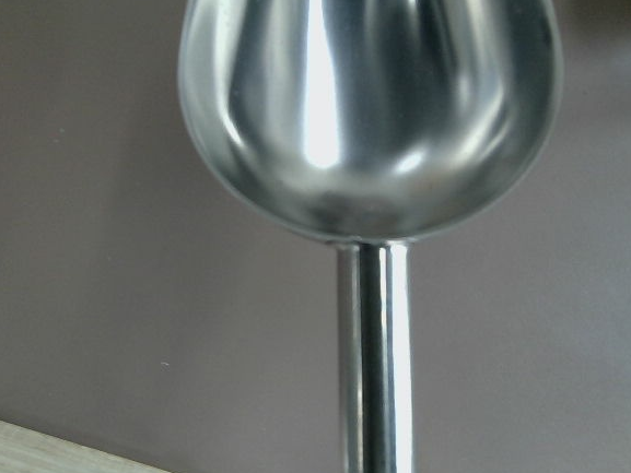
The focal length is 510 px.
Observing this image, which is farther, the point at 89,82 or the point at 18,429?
the point at 18,429

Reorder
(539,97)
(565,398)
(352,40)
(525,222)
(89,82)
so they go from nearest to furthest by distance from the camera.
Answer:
(352,40), (539,97), (89,82), (525,222), (565,398)

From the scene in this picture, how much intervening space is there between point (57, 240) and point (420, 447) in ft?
1.093

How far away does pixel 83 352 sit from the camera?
39.2 cm

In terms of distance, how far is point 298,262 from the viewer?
1.248 feet

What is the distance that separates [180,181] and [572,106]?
11.16 inches

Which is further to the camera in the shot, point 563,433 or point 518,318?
point 563,433

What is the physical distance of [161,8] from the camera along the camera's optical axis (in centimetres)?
32.8

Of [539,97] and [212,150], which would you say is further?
[539,97]

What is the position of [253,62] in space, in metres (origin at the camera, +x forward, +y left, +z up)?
(0.135, 0.017, 0.046)

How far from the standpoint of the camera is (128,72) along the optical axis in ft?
1.109

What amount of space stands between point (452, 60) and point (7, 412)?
16.89 inches

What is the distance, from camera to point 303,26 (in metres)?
0.133

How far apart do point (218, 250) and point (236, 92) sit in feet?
0.815

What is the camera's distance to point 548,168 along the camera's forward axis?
36.9 centimetres

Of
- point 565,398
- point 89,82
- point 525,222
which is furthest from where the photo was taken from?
point 565,398

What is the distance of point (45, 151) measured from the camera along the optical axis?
350 millimetres

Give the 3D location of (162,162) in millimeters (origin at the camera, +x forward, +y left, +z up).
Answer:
(355, 106, 52)

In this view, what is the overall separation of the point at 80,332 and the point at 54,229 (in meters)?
0.081

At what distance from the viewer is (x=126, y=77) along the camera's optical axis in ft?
1.112

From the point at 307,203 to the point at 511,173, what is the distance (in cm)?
6.1

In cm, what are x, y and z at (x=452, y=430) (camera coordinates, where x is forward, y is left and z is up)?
(42.7, -11.7, -16.6)

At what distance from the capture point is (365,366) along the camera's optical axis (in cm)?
10.6
